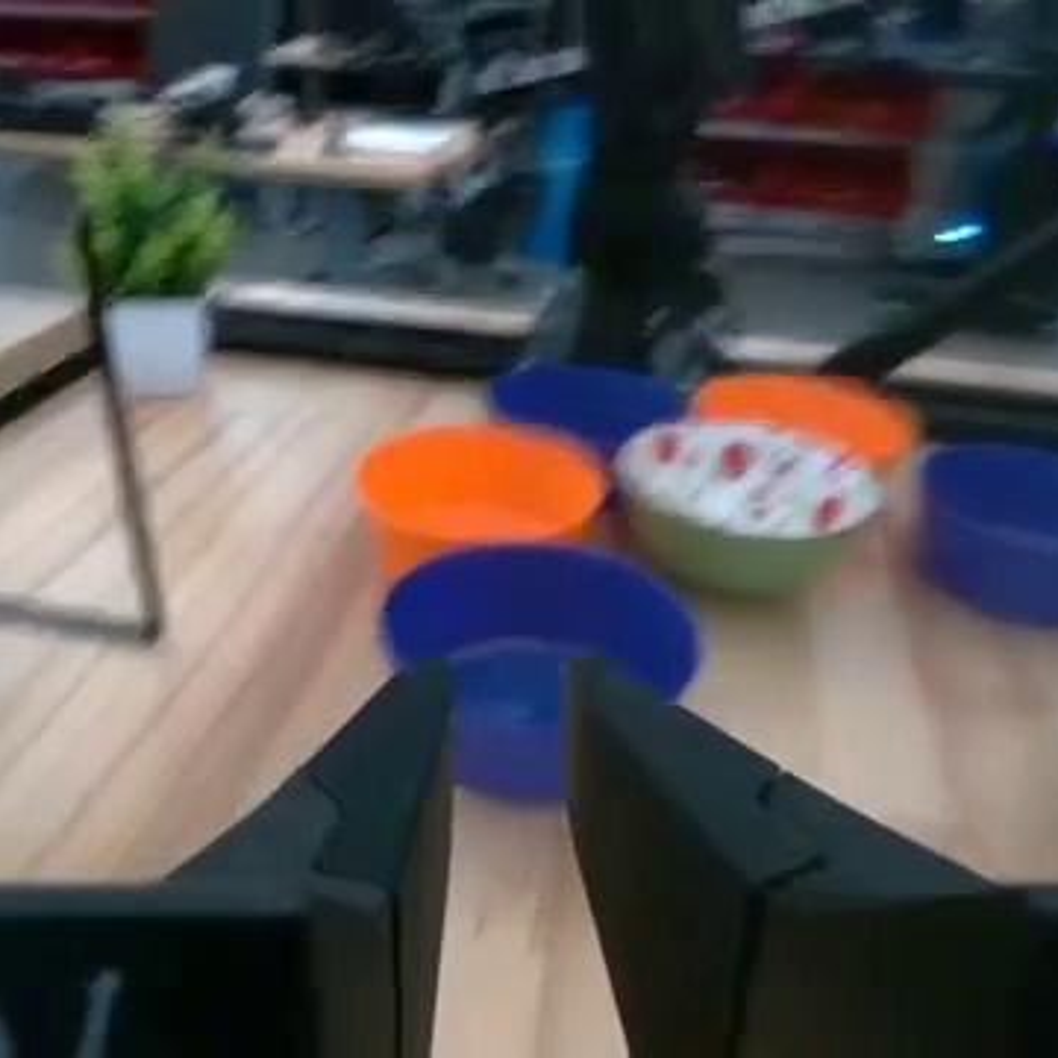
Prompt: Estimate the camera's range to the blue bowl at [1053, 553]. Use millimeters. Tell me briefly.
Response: The blue bowl at [1053, 553] sits about 413 millimetres away.

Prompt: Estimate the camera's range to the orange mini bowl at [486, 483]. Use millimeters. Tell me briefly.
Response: The orange mini bowl at [486, 483] sits about 501 millimetres away.

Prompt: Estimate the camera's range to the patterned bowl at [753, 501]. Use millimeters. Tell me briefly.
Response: The patterned bowl at [753, 501] sits about 490 millimetres away.

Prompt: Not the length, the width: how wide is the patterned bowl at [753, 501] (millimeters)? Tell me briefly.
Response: Around 116 millimetres, I'd say.

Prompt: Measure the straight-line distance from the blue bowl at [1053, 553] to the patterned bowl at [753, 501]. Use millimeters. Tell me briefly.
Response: Around 133 millimetres, point to point.

